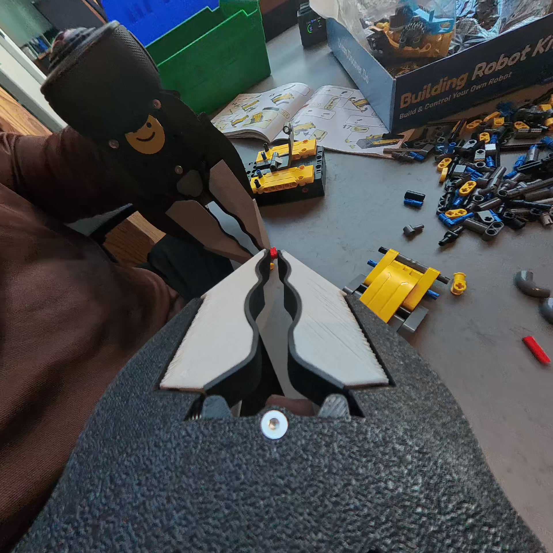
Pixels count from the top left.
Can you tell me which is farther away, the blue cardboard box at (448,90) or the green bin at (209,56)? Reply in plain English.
Of the pair the blue cardboard box at (448,90) and the green bin at (209,56), the one farther out is the green bin.

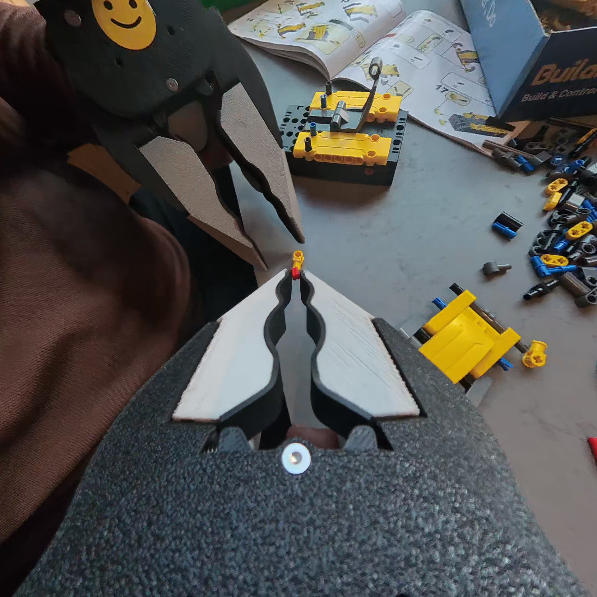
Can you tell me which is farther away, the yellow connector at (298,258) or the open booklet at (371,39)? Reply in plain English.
Of the pair the yellow connector at (298,258) and the open booklet at (371,39), the one farther out is the open booklet.

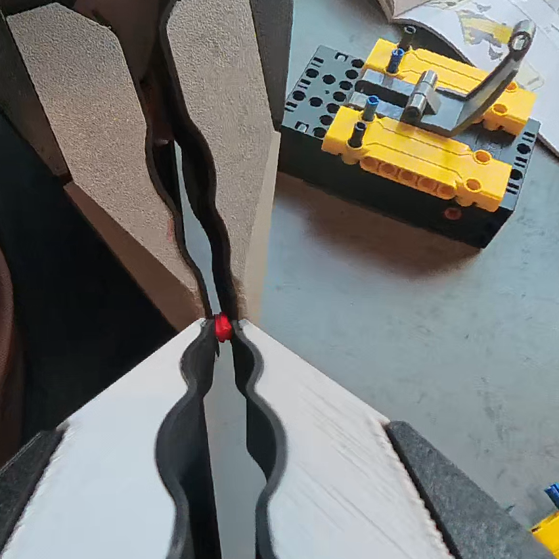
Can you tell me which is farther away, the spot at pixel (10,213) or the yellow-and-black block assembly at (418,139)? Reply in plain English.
Of the pair the spot at pixel (10,213) and the yellow-and-black block assembly at (418,139), the one farther out is the spot at pixel (10,213).

